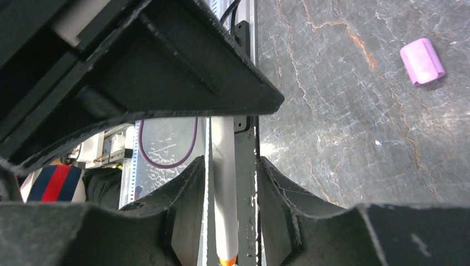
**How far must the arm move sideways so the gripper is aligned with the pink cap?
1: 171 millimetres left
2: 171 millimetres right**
2

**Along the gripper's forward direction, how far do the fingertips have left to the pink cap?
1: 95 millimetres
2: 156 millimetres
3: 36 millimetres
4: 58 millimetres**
1

